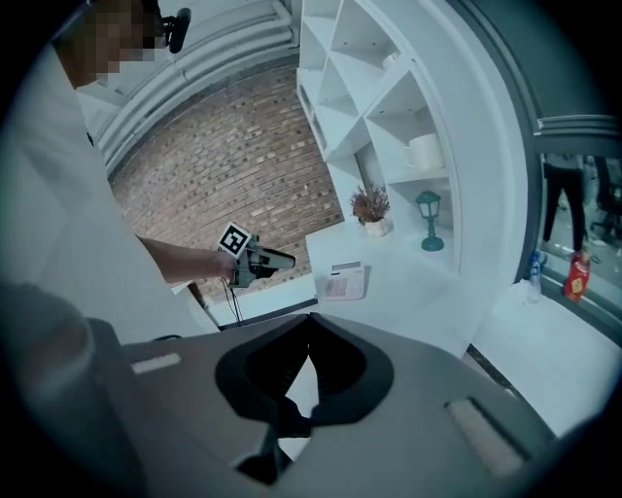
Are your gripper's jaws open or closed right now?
Nearly closed, with the tips together.

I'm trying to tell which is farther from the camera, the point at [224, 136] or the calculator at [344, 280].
The point at [224, 136].

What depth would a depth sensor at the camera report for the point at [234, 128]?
Approximately 102.4 centimetres.

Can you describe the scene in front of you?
You are looking through a fisheye view at a white desk and shelving unit in a room with a brick-patterned surface and white pipes. A dried-looking plant, a green lantern and a pale pink calculator sit by the shelves, and a white mug is on a shelf. A person in a white top stands on the left holding a device with a patterned marker on it, and a bottle and a red package are on a white surface to the right.

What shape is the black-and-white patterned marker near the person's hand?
The marker is square.

